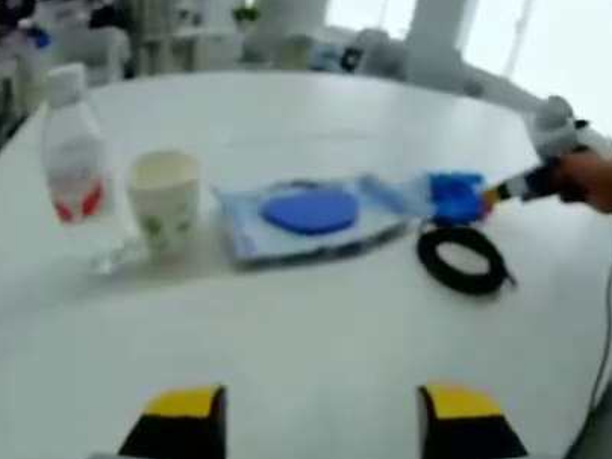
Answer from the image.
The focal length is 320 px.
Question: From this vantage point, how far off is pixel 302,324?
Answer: ~23.1 centimetres

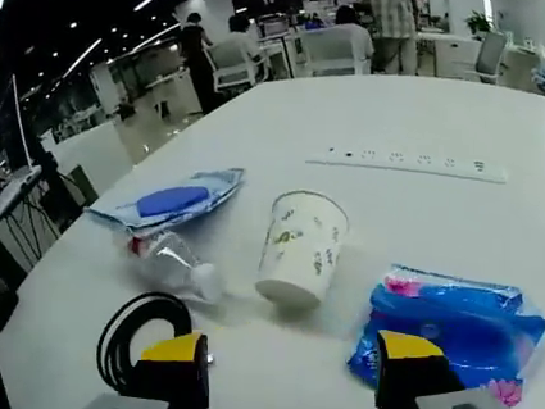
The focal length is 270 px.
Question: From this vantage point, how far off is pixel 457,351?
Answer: ~12.8 centimetres

